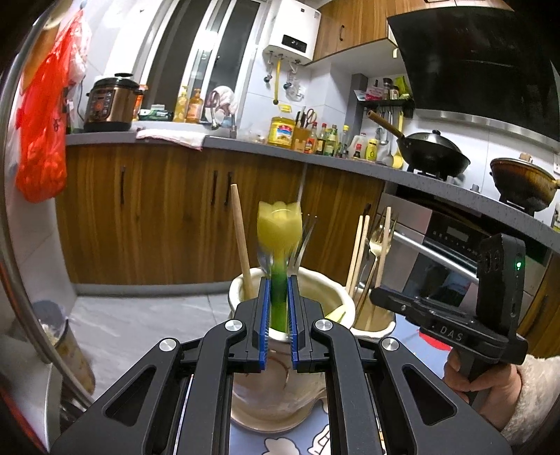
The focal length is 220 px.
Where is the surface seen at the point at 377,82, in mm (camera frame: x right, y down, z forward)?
(691, -1064, 1151)

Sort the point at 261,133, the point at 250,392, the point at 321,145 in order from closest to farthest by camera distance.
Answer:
the point at 250,392, the point at 321,145, the point at 261,133

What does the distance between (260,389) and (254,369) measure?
7.2cm

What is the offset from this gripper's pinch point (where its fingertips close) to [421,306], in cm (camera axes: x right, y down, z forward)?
(11.9, 2.8, 1.4)

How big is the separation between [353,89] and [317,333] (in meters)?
1.717

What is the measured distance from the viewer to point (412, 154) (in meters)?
0.732

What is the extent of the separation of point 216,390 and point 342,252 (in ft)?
2.730

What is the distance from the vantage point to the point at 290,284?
11.8cm

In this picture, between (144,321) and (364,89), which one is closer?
(144,321)

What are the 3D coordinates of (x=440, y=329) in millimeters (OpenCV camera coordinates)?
(116, 72, 112)

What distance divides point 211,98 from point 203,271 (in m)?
0.943

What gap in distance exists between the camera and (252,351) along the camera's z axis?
7.1 centimetres

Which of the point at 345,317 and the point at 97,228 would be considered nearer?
the point at 345,317

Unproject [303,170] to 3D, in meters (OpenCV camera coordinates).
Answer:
(0.118, -0.308, 1.057)

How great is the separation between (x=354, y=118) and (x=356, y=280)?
1.485 meters

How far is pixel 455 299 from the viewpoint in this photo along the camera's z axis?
422 mm

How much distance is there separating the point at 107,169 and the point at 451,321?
3.364ft

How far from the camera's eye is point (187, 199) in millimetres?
855

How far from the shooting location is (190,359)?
0.067 meters

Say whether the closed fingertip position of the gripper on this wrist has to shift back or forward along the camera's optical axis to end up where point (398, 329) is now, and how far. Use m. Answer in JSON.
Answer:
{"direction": "forward", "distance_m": 0.191}

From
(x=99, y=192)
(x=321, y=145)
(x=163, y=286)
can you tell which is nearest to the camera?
(x=99, y=192)

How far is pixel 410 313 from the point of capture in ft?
0.509

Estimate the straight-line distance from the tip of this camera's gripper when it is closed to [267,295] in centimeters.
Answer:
2.5

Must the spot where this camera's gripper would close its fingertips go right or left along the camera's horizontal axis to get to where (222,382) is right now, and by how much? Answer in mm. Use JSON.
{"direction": "left", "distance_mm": 18}

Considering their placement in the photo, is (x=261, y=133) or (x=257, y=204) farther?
(x=261, y=133)

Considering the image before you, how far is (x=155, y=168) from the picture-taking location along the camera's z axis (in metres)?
0.743

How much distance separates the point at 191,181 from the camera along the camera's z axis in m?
0.835
